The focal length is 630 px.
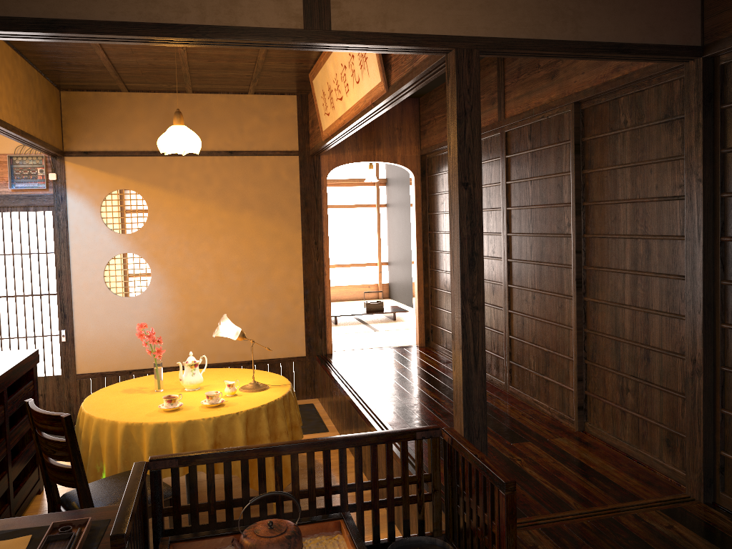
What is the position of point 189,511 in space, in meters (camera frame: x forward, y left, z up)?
(2.32, 0.65, -0.93)

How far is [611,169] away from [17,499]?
13.0 feet

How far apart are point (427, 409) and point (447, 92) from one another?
2.53 meters

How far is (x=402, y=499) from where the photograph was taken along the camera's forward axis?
2511 millimetres

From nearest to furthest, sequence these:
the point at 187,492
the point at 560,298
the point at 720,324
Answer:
1. the point at 720,324
2. the point at 187,492
3. the point at 560,298

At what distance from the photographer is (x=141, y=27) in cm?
223

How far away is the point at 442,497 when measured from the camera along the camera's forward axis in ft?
9.91

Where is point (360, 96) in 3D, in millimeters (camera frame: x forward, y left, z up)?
(3989, 34, 1003)

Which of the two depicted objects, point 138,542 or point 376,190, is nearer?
point 138,542

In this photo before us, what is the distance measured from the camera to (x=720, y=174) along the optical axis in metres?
2.78

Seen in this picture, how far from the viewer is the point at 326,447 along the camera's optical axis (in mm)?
2413

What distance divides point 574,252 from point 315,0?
7.46 feet

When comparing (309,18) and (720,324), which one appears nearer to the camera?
(309,18)

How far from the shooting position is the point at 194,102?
19.7 feet

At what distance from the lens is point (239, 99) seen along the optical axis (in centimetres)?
611

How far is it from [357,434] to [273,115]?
435 cm

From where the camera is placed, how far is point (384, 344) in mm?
6865

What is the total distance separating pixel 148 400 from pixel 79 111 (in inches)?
124

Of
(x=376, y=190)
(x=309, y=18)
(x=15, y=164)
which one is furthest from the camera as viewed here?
(x=376, y=190)

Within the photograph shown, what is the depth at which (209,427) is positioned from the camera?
354 centimetres

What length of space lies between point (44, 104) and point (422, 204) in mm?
3573

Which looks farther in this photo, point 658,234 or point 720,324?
point 658,234

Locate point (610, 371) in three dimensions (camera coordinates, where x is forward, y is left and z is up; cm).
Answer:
(362, -140, -66)
